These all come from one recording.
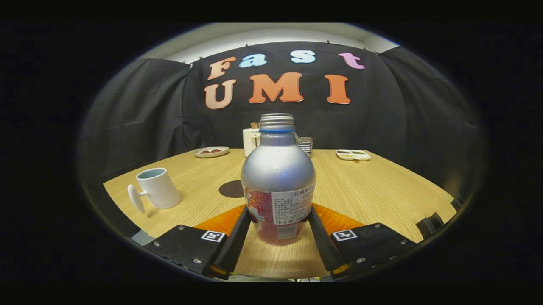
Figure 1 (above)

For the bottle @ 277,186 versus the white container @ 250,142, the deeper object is the white container.
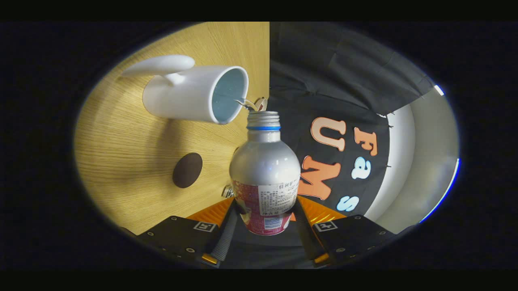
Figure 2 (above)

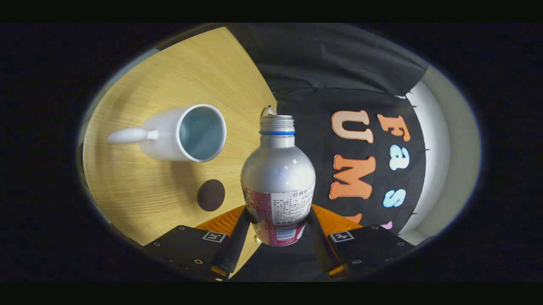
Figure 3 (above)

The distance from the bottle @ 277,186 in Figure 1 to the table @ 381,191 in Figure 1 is 33.2 centimeters.
